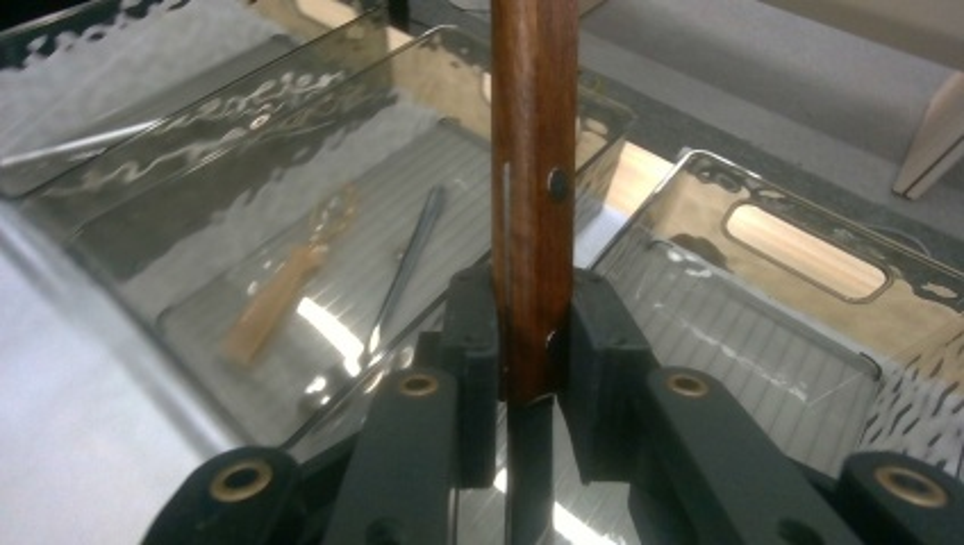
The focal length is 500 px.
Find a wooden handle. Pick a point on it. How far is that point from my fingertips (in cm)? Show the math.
Where the fingertips would meet: at (520, 301), depth ≈ 11.2 cm
Wooden handle: at (269, 307), depth ≈ 27.7 cm
Ahead = object depth - fingertip depth = 27.7 - 11.2 = 16.5 cm
Right of the fingertips ≈ -12.8 cm
Down from the fingertips ≈ 1.3 cm
Straight-line distance = sqrt(ahead^2 + right^2 + down^2) = sqrt(16.5^2 + (-12.8)^2 + 1.3^2) = 20.9 cm
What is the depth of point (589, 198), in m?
0.308
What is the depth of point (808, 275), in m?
0.279
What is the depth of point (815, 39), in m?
1.852
